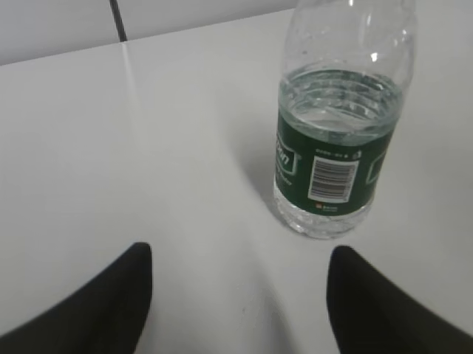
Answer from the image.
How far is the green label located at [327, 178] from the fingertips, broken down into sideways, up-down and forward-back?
Go 1.6 inches right, 0.1 inches up and 2.5 inches forward.
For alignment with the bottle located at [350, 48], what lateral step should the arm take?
Approximately 4.8 inches right.
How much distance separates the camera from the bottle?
It's 15.9 inches away.
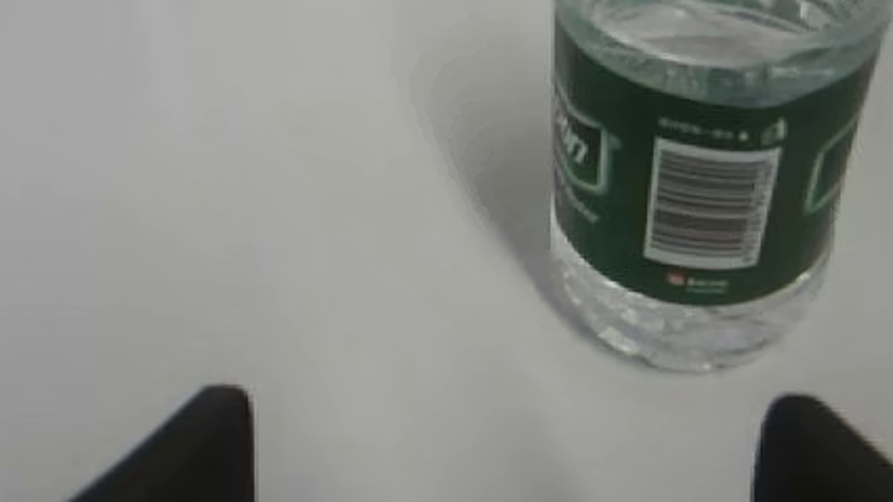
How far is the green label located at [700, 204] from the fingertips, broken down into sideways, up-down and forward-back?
Go 1.3 inches right, 0.1 inches up and 2.5 inches forward.
